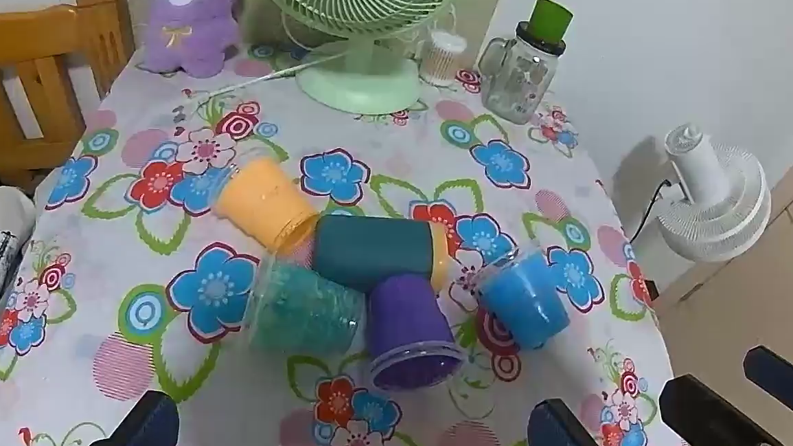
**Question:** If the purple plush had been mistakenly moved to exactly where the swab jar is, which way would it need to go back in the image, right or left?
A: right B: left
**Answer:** B

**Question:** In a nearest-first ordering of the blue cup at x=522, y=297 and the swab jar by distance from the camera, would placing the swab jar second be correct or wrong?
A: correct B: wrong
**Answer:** A

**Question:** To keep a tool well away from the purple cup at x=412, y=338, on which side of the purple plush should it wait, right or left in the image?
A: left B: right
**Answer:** A

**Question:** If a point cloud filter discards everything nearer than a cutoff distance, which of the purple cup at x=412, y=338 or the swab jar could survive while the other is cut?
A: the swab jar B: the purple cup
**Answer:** A

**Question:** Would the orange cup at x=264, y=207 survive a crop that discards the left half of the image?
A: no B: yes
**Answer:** A

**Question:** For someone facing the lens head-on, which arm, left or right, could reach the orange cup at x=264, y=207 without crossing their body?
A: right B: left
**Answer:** A

